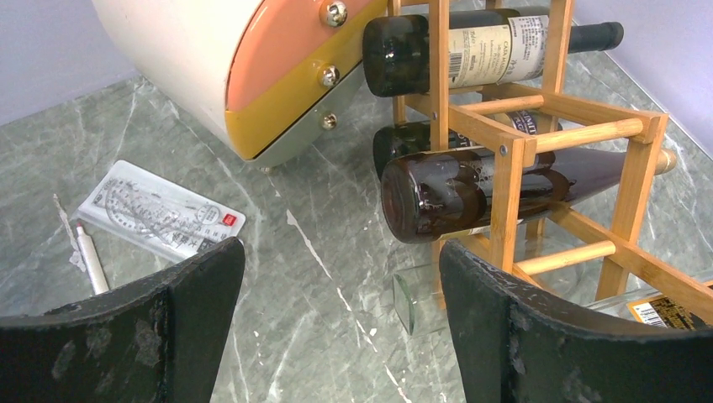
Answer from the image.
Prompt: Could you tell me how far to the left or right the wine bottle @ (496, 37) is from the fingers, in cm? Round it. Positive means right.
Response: 14

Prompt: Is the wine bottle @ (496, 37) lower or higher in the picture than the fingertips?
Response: higher

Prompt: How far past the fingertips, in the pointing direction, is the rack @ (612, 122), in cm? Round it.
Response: 15

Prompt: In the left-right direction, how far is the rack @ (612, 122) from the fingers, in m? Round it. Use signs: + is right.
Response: 0.20

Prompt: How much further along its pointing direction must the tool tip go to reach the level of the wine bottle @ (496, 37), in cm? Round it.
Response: 26

